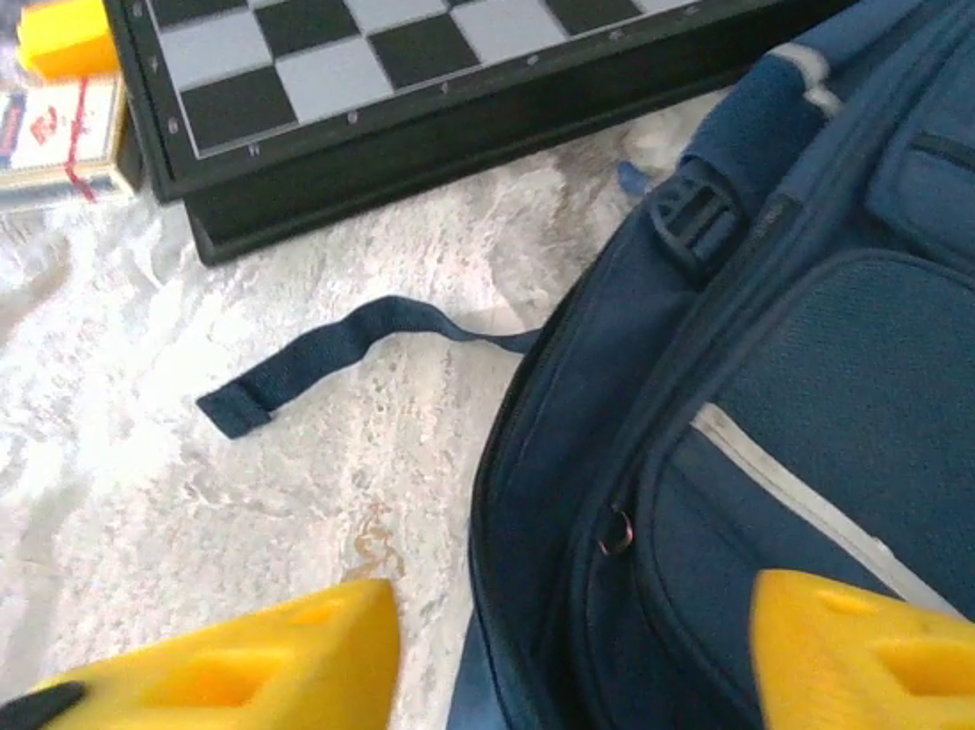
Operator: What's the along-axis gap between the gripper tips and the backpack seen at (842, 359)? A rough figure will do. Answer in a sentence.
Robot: For the fingertips to be even with the backpack seen at (842, 359), the arm must advance 110 mm.
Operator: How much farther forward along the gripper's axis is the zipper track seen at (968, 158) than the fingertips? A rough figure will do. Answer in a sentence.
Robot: Depth-wise, along the approach, the zipper track seen at (968, 158) lies in front of the fingers by 189 mm.
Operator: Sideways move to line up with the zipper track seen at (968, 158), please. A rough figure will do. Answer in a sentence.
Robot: For the fingers to line up with the zipper track seen at (968, 158), the hand should shift 144 mm to the right.
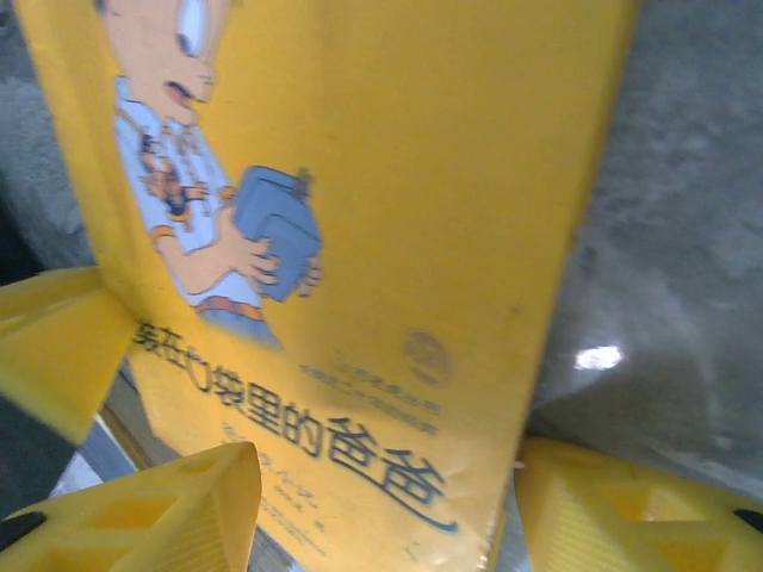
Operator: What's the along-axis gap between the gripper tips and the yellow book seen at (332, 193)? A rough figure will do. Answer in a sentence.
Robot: For the fingertips to be even with the yellow book seen at (332, 193), the arm must advance 12 mm.
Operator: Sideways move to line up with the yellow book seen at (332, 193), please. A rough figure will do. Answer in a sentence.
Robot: For the fingers to line up with the yellow book seen at (332, 193), the hand should shift 10 mm to the left.
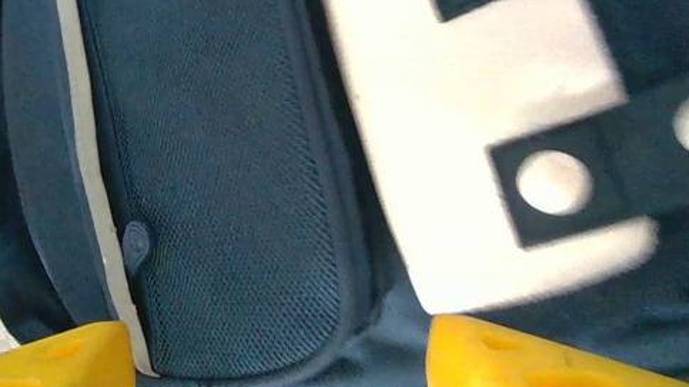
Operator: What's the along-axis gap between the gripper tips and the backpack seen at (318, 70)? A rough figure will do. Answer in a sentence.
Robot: For the fingertips to be even with the backpack seen at (318, 70), the arm must advance 82 mm.
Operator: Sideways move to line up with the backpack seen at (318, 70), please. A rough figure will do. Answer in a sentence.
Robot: For the fingers to line up with the backpack seen at (318, 70), the hand should shift 11 mm to the right.
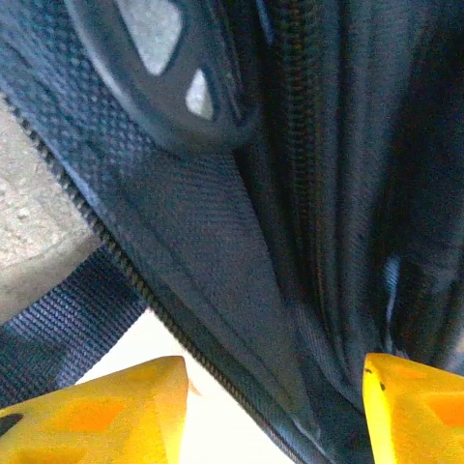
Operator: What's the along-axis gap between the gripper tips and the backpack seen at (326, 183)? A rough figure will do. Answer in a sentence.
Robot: For the fingertips to be even with the backpack seen at (326, 183), the arm must advance 13 mm.
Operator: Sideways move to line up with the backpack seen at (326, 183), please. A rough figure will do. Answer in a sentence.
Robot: For the fingers to line up with the backpack seen at (326, 183), the hand should shift 13 mm to the right.
